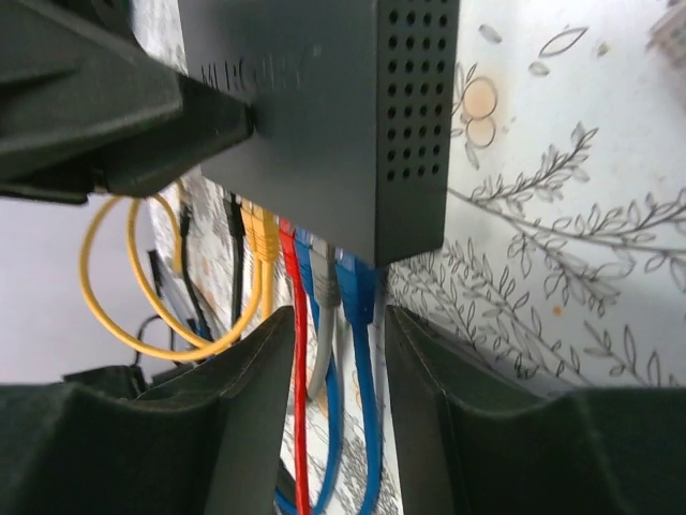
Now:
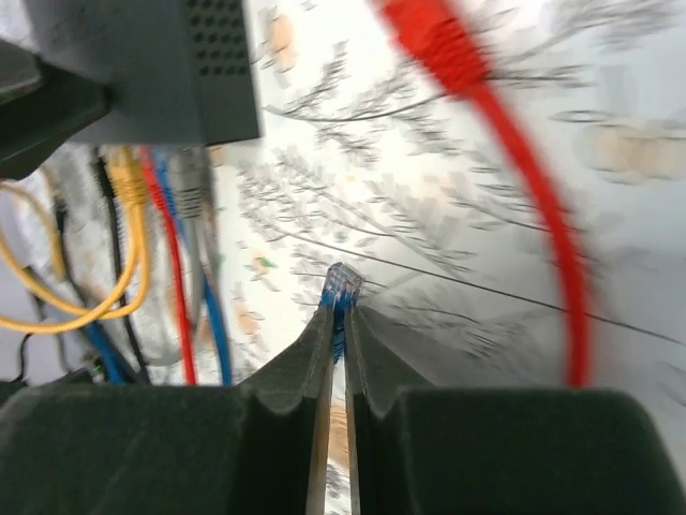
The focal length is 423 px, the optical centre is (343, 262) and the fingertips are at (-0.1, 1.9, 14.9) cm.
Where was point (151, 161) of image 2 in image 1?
[293, 229]
